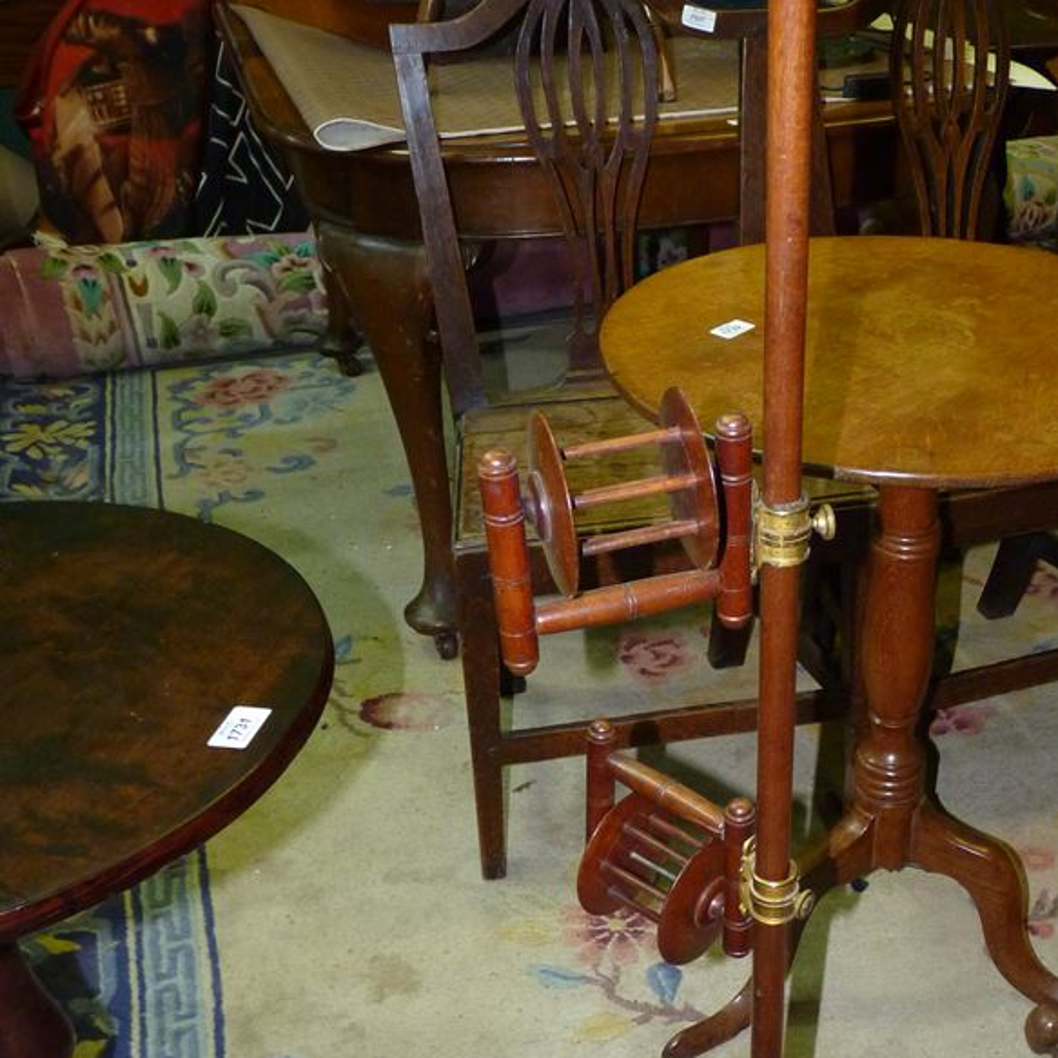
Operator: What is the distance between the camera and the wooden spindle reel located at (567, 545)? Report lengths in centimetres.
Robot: Maybe 131.6 centimetres.
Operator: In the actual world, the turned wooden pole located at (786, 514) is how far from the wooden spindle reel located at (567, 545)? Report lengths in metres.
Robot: Best guess: 0.139 metres.
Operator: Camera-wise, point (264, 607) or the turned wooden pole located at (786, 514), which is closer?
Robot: The turned wooden pole located at (786, 514) is nearer.
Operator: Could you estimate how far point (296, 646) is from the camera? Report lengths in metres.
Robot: 1.553 metres or so.
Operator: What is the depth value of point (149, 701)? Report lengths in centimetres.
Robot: It's about 149.8 centimetres away.
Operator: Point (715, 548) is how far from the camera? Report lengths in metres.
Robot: Somewhere near 1.339 metres.
